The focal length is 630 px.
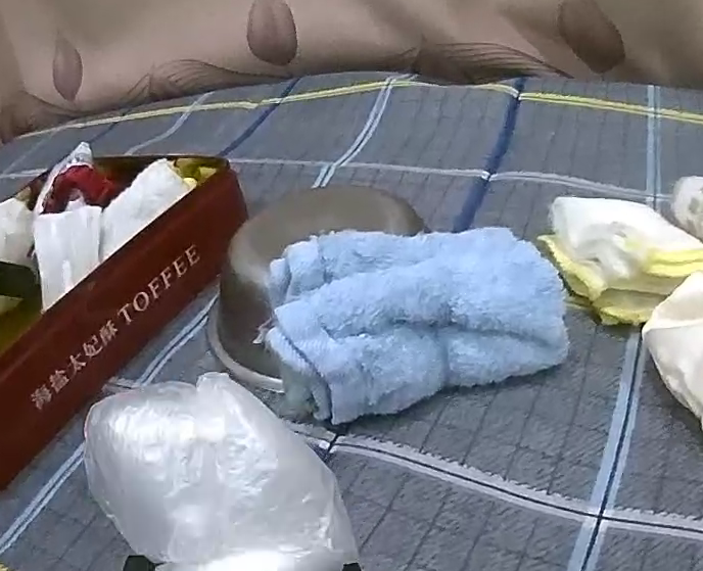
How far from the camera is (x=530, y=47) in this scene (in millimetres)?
471

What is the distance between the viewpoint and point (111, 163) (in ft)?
1.327

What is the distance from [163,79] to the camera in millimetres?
628

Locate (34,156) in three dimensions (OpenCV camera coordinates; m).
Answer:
(-0.345, -0.159, 0.633)

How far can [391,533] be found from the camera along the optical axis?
0.645ft

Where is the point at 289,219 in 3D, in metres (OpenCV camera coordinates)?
(-0.029, -0.032, 0.298)

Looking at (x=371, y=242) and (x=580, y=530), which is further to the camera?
(x=371, y=242)

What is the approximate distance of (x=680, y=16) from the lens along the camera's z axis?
0.395 m

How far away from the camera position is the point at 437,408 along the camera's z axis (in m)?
0.241

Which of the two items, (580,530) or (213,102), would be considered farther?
(213,102)

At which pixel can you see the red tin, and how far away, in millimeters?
[82,344], 276 millimeters

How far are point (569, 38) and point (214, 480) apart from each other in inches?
18.44

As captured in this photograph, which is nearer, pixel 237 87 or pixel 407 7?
pixel 407 7

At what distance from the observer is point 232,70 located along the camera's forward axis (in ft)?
1.934

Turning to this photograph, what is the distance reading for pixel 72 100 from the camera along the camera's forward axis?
2.289 feet

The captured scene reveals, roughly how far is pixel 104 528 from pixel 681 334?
0.230 m

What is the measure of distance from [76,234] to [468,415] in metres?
0.238
